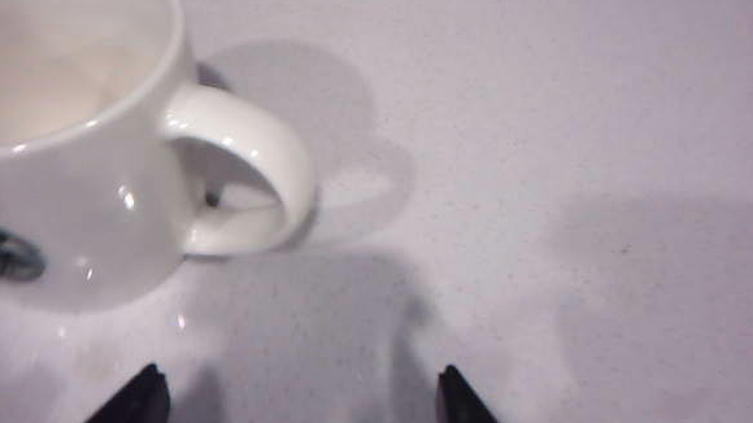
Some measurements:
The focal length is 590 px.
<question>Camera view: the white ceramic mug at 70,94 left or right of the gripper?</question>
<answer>From the hand's current position, the white ceramic mug at 70,94 is to the left.</answer>
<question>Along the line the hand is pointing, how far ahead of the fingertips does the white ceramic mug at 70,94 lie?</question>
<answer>The forward offset of the white ceramic mug at 70,94 from the gripper's fingertips along the gripper's pointing direction is 0.116 meters.</answer>
